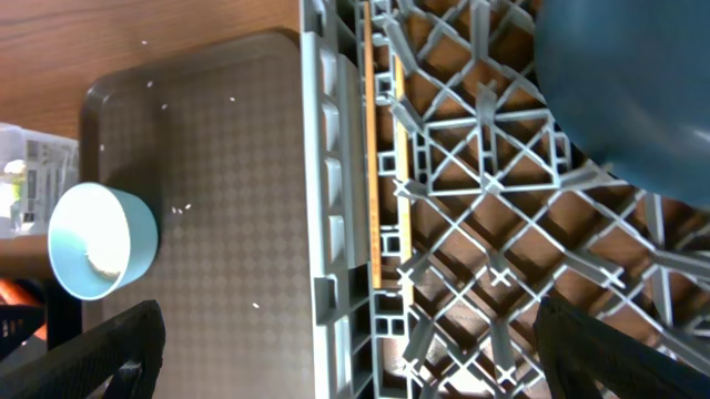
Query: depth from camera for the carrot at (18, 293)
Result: About 45 centimetres.
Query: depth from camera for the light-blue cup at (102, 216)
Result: Roughly 40 centimetres from the viewpoint.
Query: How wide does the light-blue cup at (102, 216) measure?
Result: About 12 centimetres.
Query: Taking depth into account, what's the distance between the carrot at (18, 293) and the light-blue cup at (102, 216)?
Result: My estimate is 18 centimetres.
